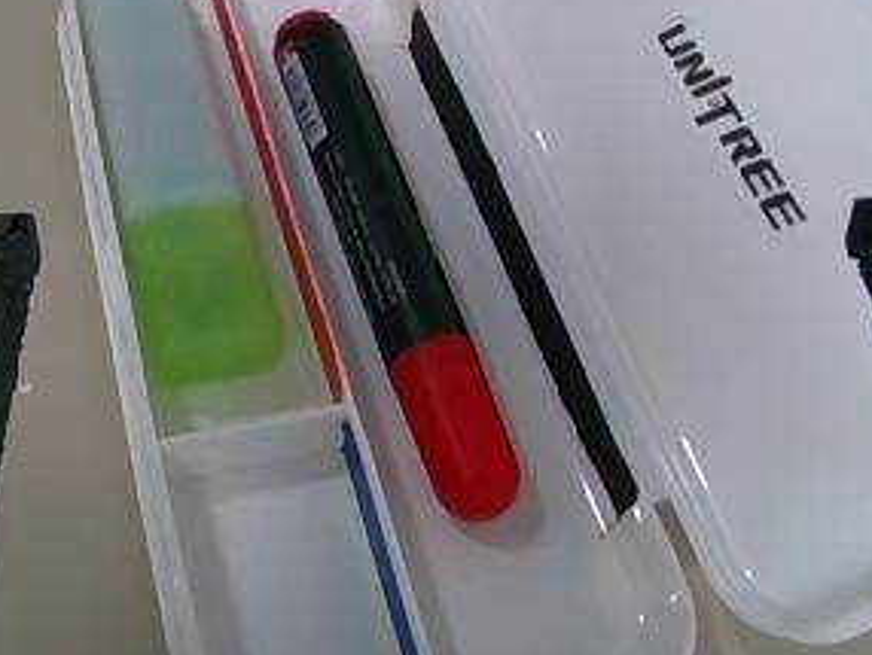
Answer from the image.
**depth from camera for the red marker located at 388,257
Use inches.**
Approximately 9.6 in.

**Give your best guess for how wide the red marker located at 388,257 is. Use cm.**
Approximately 1.7 cm.

